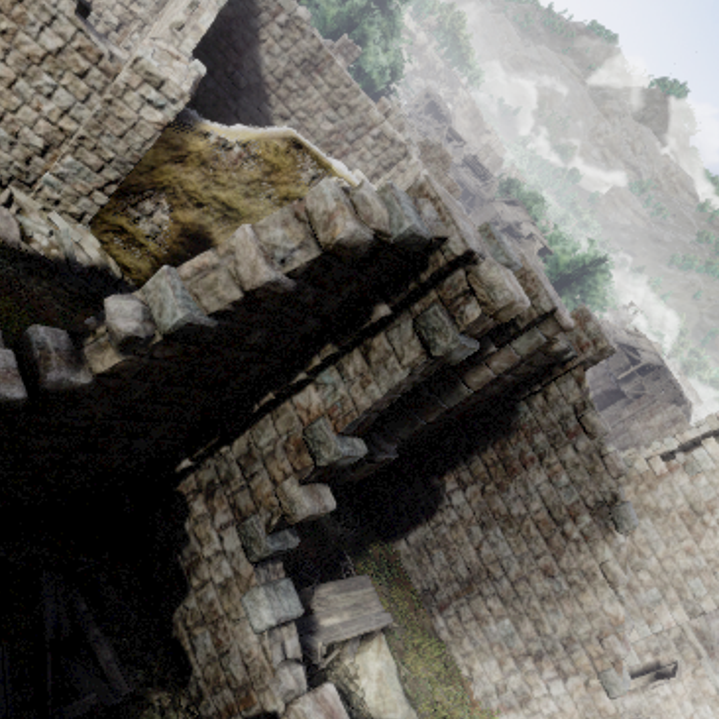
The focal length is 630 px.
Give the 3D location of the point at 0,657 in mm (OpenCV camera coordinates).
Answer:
(-4877, 4079, 8195)

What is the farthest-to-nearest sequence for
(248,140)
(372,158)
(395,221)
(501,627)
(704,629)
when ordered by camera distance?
(372,158) > (704,629) > (501,627) > (248,140) > (395,221)

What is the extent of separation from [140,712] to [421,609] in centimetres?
1004

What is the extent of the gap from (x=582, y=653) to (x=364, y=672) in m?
6.02

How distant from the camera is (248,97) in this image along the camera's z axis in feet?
80.2

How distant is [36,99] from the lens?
47.9 feet

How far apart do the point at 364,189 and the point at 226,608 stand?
689 centimetres

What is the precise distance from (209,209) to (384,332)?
28.7ft

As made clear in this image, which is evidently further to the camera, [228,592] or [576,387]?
[576,387]

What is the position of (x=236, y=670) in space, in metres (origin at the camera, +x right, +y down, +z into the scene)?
(-2.00, 5.12, 9.75)

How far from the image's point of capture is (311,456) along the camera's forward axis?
31.5ft

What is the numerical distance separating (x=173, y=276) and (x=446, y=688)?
13.6 metres

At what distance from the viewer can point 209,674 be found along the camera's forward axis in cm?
1003

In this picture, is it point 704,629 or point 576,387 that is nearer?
point 576,387

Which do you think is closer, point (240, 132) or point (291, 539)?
point (291, 539)

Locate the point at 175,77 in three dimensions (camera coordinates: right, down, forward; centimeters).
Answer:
(-390, -590, 1442)

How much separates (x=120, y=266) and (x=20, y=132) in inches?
142

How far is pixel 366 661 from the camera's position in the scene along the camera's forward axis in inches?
553

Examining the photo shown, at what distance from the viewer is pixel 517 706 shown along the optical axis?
16164mm

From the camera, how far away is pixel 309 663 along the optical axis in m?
12.3

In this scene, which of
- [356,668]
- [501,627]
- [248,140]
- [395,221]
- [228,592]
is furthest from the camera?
[501,627]

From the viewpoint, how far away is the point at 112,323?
729 cm

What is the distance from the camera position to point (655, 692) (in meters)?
19.1
